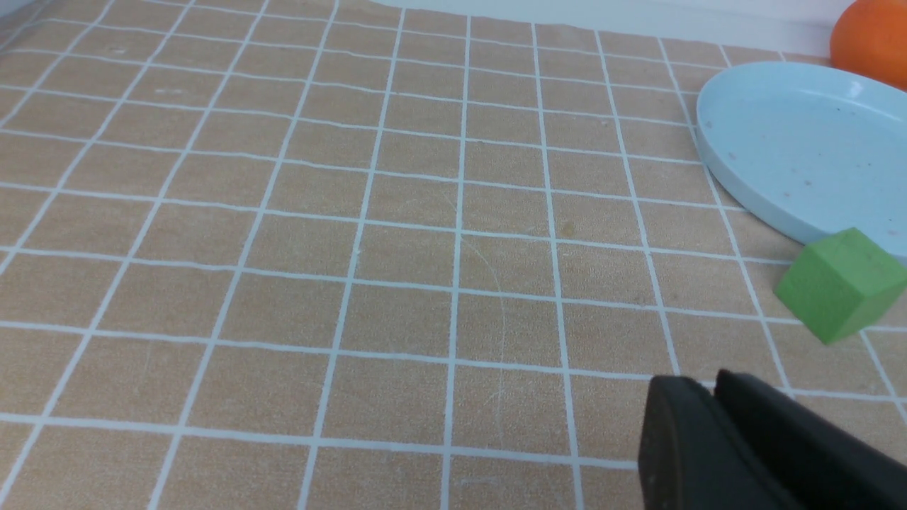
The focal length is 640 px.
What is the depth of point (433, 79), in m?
0.418
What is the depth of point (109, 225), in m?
0.291
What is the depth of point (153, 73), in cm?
38.2
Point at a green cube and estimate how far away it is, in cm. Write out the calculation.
Pixel: (840, 282)
Edge pixels: (805, 325), (876, 244)
Size in pixels = √((876 − 805)² + (325 − 244)²) = 108 px
Physical size ≈ 4.7 cm
Distance = focal length × physical size / size in pixels = 640 × 4.7 / 108 = 27.9 cm
